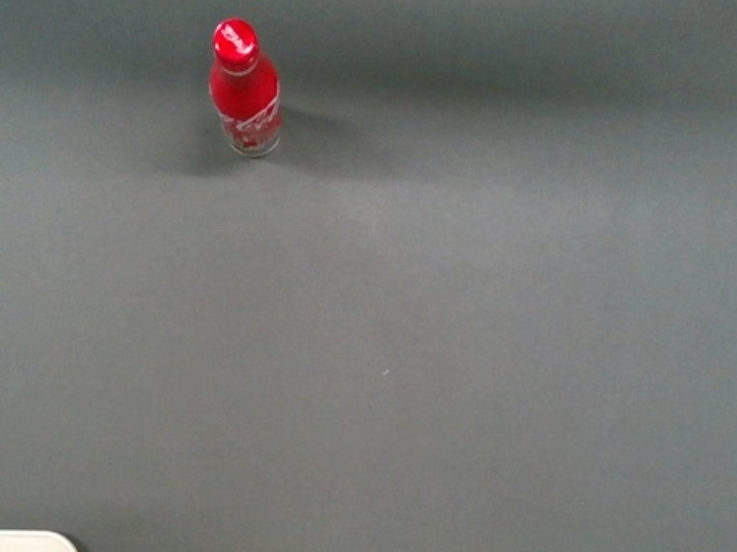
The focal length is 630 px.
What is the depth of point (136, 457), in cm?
58.9
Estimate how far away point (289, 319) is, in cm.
58.5
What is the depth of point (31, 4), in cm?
55.9
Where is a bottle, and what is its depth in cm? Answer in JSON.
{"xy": [245, 80], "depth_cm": 42.8}
